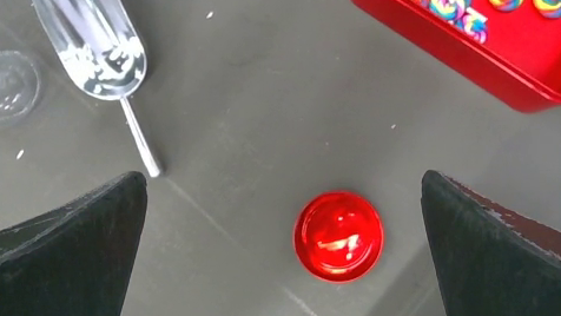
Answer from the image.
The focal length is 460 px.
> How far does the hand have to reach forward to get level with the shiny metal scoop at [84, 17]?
0.184 m.
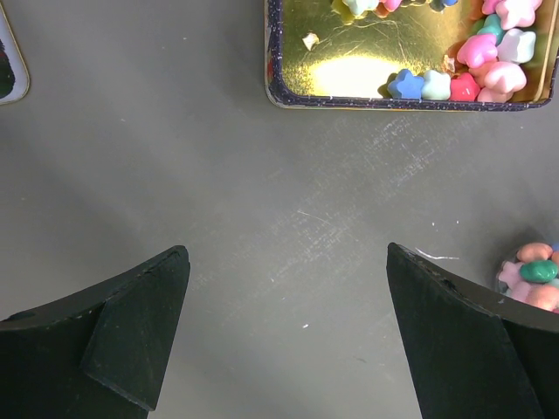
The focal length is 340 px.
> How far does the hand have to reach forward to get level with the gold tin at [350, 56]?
0.145 m.
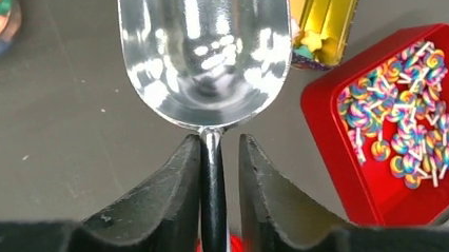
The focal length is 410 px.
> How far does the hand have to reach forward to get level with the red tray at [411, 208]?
0.118 m.
